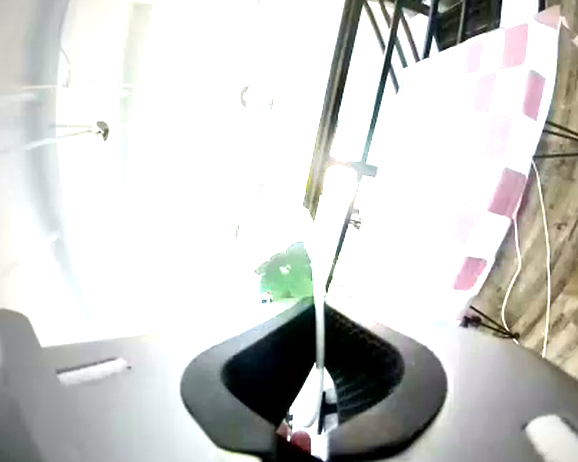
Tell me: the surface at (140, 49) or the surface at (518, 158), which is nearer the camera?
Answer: surface at (518, 158)
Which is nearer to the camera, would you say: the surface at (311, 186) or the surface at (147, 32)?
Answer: surface at (311, 186)
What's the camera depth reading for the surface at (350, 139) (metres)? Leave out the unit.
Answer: 2.14
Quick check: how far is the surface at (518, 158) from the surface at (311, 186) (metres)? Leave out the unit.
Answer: 0.80
